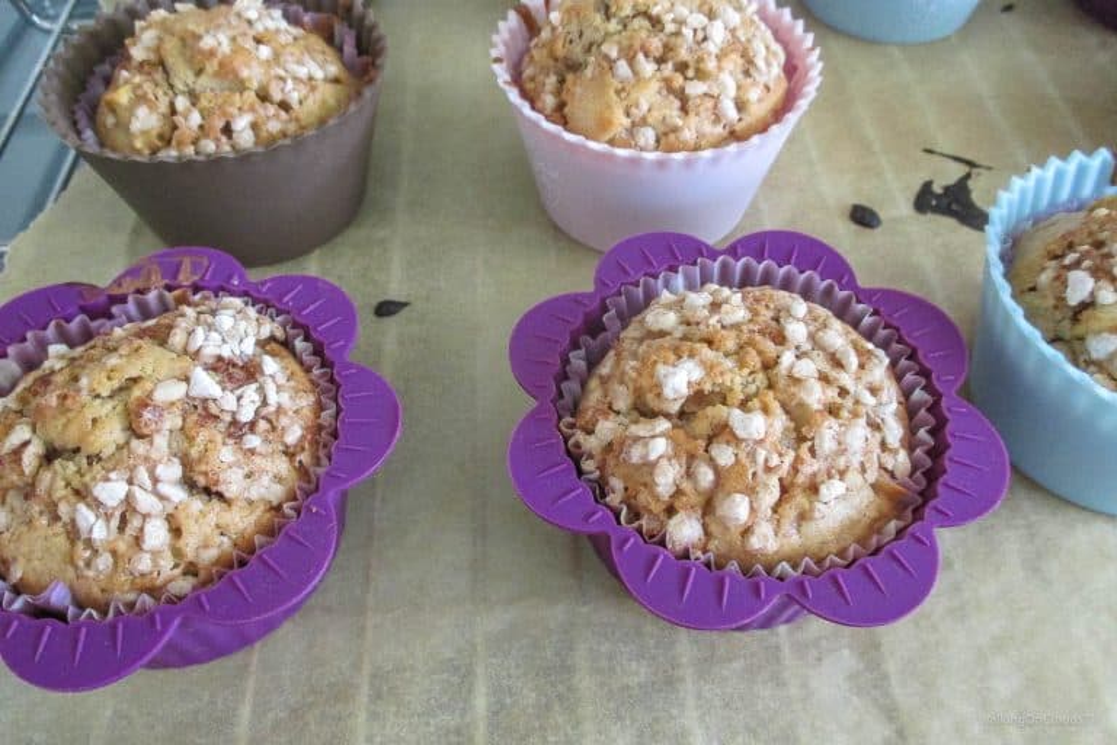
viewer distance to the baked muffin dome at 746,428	0.254 m
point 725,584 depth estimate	0.244 m
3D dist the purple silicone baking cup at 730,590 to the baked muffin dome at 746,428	0.030 m
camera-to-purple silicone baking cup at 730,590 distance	0.243 m
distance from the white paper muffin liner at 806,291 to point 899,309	0.020 m
